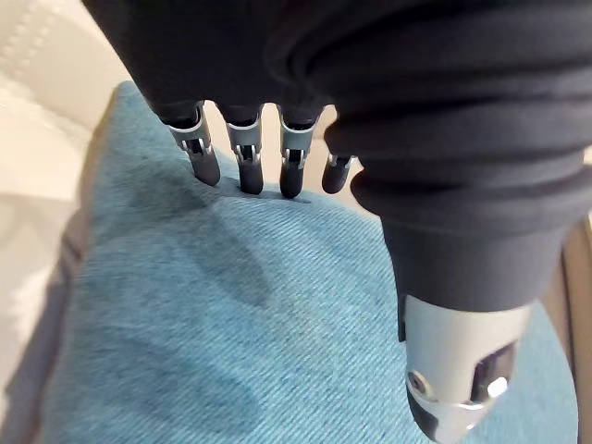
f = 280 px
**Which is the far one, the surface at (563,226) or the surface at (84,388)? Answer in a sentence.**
It's the surface at (84,388).

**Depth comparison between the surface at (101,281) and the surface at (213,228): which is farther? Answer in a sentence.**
The more distant is the surface at (213,228).

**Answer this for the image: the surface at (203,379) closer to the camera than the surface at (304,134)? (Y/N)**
Y

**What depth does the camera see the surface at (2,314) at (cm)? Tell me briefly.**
Looks like 9.3 cm.

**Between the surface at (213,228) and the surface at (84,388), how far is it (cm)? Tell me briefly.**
Straight line: 7.3 cm.

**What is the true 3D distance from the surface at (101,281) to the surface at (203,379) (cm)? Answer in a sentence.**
The distance is about 5.5 cm.

